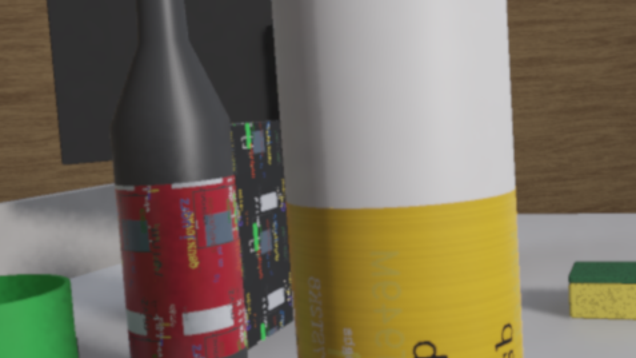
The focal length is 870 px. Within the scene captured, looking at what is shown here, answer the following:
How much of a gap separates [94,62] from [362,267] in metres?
0.651

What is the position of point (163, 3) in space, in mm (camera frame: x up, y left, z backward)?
(108, 95, -532)

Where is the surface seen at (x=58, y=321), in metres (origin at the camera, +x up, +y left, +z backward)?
(-0.073, 0.134, -0.444)

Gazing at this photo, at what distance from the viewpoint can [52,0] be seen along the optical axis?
86.5 cm

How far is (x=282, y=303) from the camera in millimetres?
754

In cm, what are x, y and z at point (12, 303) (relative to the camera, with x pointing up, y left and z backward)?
(-6.1, 14.9, -42.2)

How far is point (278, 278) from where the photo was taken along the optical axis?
2.455 feet

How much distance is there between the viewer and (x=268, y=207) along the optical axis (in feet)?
2.412

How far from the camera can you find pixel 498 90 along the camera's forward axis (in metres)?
0.309

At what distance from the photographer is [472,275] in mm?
303

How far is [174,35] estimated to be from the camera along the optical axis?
1.755 feet

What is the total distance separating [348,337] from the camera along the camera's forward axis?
307mm

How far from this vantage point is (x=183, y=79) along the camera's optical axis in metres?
0.528
